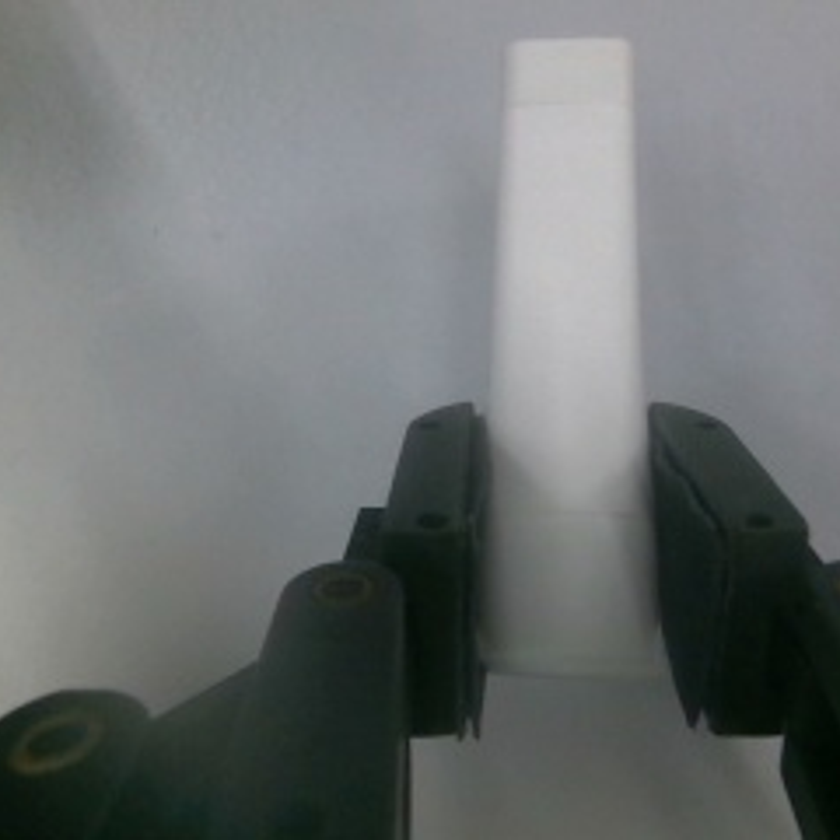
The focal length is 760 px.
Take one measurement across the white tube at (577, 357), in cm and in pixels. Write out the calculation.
Real size ≈ 1.6 cm
Edges: (495, 357), (638, 357)
Apparent size = 638 - 495 = 143 px
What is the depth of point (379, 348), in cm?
14.0
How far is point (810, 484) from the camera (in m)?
0.126
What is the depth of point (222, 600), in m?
0.131
